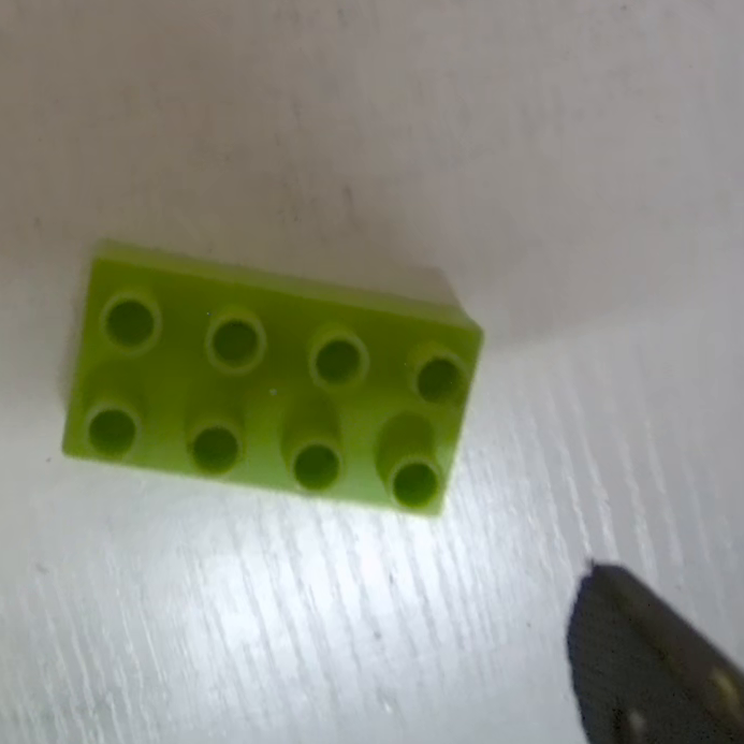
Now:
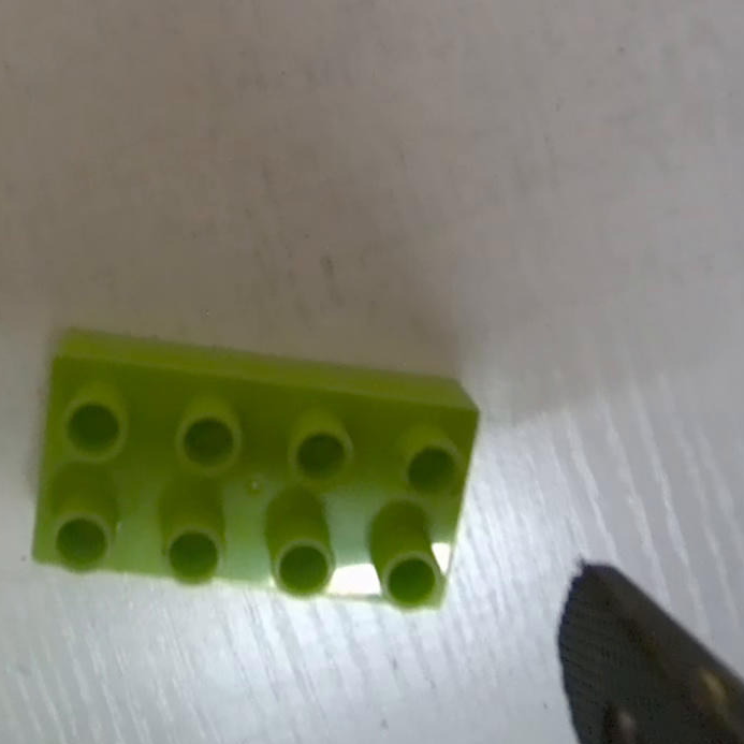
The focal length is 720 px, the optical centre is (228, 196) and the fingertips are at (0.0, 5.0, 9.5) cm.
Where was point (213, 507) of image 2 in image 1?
[235, 407]
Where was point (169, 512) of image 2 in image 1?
[194, 410]
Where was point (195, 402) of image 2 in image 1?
[225, 305]
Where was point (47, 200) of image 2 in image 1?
[92, 116]
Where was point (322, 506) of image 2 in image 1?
[336, 411]
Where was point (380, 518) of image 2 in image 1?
[388, 427]
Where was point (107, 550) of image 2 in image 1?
[135, 442]
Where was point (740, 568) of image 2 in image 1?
[712, 500]
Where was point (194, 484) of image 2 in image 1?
[220, 384]
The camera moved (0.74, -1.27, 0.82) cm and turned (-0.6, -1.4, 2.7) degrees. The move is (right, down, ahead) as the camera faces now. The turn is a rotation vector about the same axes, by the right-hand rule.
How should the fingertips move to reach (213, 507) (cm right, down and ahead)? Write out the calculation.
Same point in image 1: (235, 407)
Lens distortion: small
With the camera's turn undone = (235, 407) rotated by (0.6, 1.4, -2.7) degrees = (262, 398)
Shift in y = 398 - 507 = -109 px
Pixels from centre = 398 - 196 = 202 px
Depth = (focal length × move down - pixels from centre × move ahead) / shift = (720 × (-1.27) - 202 × 0.82) / (-109) = (-914.4 - 165.64) / (-109) = -1080.04 / (-109) = 9.9 cm
Right of the camera ≈ -0.2 cm
Down from the camera ≈ 4.0 cm
From the fingertips = (right, down, depth) - fingertips = (-0.2, 4.0, 9.9) - (0.0, 5.0, 9.5) = (-0.2, -1.0, 0.4) cm
Between the fingers? maybe
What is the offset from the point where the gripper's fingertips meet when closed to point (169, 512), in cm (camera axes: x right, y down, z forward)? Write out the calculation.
Same point in image 1: (194, 410)
Lens distortion: small
With the camera's turn undone = (194, 410) rotated by (0.6, 1.4, -2.7) degrees = (222, 403)
Shift in y = 403 - 512 = -109 px
Pixels from centre = 403 - 196 = 207 px
Depth = (focal length × move down - pixels from centre × move ahead) / shift = (720 × (-1.27) - 207 × 0.82) / (-109) = (-914.4 - 169.74) / (-109) = -1084.14 / (-109) = 9.9 cm
Right of the camera ≈ -0.8 cm
Down from the camera ≈ 4.1 cm
From the fingertips = (right, down, depth) - fingertips = (-0.8, 4.1, 9.9) - (0.0, 5.0, 9.5) = (-0.8, -0.9, 0.4) cm
Between the fingers? maybe
